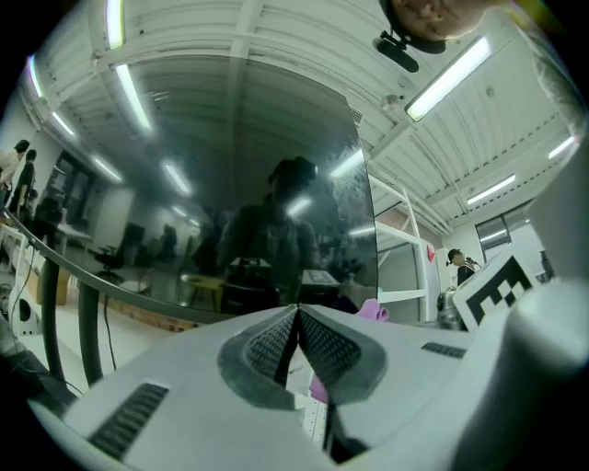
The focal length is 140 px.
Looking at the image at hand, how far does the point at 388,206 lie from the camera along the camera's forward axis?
130.2 centimetres

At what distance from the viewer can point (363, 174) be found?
0.237 m

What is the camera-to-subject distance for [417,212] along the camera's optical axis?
2.194 meters

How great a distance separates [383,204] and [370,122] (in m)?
1.044

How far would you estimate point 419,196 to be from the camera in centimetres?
218.8

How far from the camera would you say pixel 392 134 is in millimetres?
1245

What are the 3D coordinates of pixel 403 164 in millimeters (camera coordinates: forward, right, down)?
(1661, 1682, -1117)

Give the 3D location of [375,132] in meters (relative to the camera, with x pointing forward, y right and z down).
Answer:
(1.365, 1.043, -1.336)

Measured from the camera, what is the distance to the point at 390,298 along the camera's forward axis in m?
0.667

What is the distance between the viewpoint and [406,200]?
1.067 metres

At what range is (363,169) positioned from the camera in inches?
9.48

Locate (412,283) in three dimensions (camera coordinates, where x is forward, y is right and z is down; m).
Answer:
(0.947, 1.023, 0.406)

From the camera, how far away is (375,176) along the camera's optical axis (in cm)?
162.7
